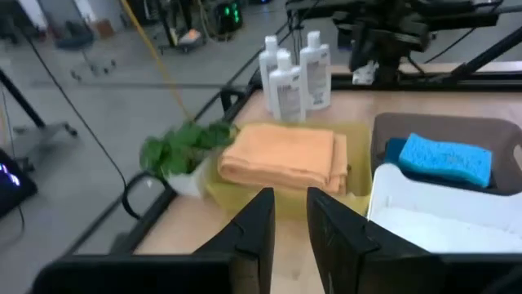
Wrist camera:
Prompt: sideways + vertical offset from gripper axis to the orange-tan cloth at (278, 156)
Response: 1.2 cm right, 9.3 cm down.

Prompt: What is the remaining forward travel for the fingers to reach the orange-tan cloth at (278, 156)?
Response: Approximately 28.2 cm.

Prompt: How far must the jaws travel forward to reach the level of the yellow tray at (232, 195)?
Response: Approximately 26.4 cm.

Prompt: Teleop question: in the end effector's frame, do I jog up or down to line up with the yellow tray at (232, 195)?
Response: Down.

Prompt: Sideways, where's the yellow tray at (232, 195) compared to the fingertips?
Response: 5.8 cm left.

